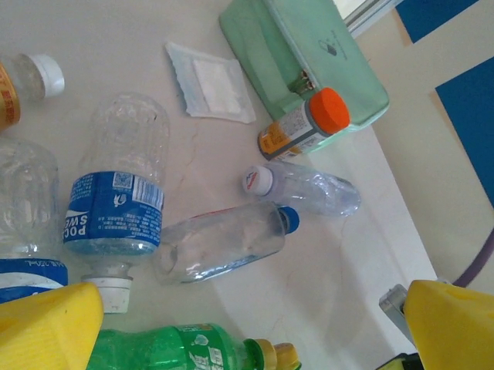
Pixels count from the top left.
the green bottle distance from fingertips = 134 mm
lateral correction for the ribbed white cap at column 50, row 71 = 146 mm to the left
end effector lateral offset to the orange-capped jar at column 323, row 116 = 79 mm to the right
fingers-to-ribbed white cap at column 50, row 71 vertical offset, tool frame = 52 mm up
